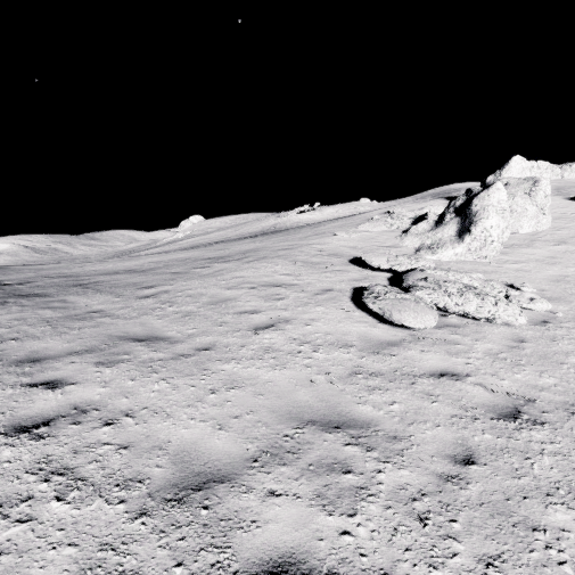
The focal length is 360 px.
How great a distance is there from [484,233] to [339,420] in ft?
34.3

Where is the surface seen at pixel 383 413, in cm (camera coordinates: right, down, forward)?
(120, 160, 453)

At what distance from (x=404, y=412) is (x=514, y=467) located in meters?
1.24

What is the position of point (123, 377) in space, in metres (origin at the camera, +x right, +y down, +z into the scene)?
(-2.39, 1.32, 5.13)

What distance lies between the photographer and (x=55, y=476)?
3255 mm

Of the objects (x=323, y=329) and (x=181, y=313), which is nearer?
(x=323, y=329)

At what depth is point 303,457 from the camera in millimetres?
3695

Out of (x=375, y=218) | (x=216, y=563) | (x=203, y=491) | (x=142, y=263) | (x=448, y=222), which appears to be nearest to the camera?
(x=216, y=563)

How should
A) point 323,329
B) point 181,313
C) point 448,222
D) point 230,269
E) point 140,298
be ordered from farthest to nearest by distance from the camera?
point 448,222 > point 230,269 > point 140,298 > point 181,313 > point 323,329

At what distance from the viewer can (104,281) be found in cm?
1231

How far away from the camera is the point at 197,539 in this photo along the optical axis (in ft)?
8.94

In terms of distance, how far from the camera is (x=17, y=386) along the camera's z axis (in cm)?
482

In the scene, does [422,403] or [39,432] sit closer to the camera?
[39,432]

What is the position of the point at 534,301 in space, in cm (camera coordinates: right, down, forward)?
(563, 34, 857)

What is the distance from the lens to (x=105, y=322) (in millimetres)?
7761

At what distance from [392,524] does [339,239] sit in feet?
42.1

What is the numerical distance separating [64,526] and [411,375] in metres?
4.74

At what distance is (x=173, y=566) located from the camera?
2505mm

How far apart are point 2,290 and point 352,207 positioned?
149ft

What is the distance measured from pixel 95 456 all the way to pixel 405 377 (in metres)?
4.28

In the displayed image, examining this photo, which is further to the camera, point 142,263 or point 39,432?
point 142,263

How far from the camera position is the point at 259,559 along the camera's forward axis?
260 centimetres

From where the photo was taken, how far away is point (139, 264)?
15.9 metres
